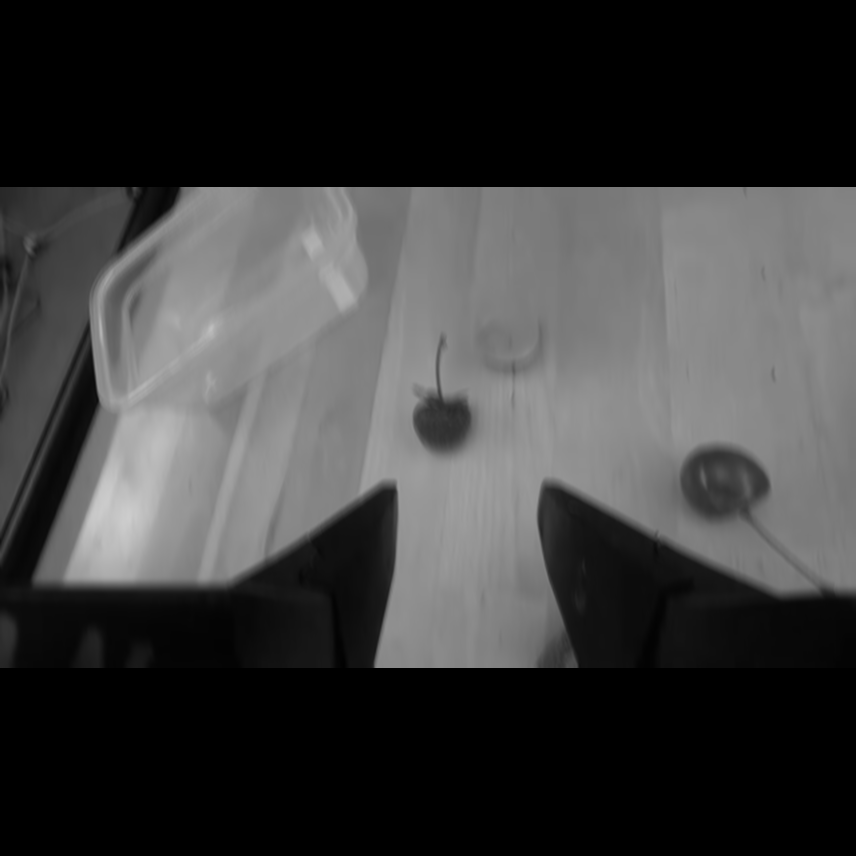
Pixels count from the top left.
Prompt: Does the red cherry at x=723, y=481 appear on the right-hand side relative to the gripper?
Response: Yes

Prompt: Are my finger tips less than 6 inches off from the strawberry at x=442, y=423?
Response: Yes

